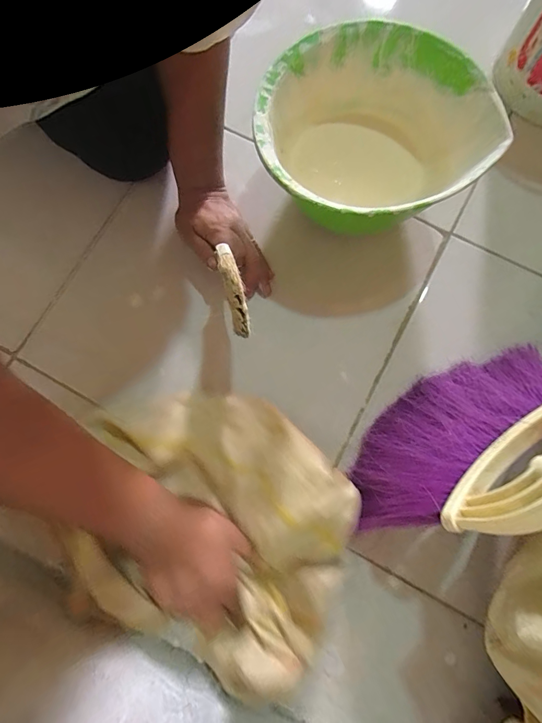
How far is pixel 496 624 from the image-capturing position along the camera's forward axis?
0.333 meters

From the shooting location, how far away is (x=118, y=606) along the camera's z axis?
37.2cm

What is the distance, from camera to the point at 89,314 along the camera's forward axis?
0.494 metres

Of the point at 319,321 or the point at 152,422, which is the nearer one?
the point at 152,422

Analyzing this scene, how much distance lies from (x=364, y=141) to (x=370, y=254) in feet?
0.449

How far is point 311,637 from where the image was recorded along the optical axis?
1.253ft

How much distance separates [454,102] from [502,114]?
0.064 m

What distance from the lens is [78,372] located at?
1.549 feet

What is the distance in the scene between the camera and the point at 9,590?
14.93 inches

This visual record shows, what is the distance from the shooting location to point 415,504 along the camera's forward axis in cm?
35.8

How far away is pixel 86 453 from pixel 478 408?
1.223 ft

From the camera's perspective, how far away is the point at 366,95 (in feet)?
1.528

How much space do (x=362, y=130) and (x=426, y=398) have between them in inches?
13.30

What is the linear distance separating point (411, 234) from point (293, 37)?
1.272 ft

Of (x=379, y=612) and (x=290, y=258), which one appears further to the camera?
(x=290, y=258)

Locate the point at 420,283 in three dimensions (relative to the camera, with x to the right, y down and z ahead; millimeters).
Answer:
(189, -99, 493)

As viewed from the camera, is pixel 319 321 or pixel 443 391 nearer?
pixel 443 391

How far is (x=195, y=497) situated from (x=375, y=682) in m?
0.274

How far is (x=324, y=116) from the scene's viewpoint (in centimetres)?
48.3

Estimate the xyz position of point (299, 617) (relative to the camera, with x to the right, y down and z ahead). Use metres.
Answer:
(0.029, 0.258, 0.391)

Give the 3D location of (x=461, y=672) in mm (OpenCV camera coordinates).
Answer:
(201, 327, 409)
